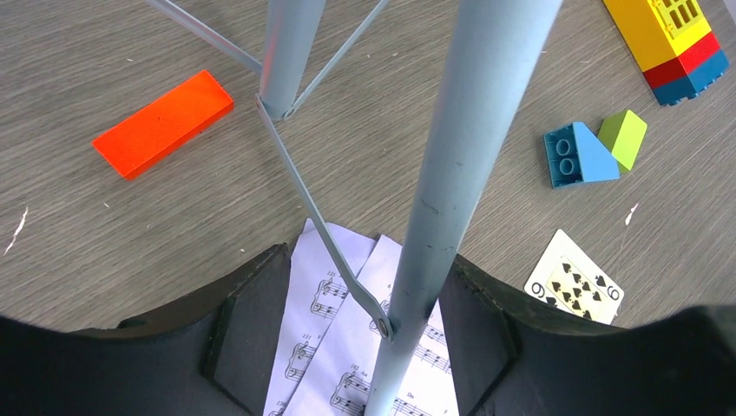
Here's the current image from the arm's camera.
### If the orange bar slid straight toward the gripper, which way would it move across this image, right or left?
Right.

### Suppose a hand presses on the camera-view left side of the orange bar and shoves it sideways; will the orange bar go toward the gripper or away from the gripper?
Toward the gripper.

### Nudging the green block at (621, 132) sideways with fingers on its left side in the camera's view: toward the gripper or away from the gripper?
Away from the gripper.

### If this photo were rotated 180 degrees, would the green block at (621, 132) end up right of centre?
No.

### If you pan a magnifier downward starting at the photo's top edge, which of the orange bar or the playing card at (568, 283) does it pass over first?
The orange bar.

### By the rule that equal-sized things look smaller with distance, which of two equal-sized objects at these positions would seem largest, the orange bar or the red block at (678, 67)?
The orange bar.

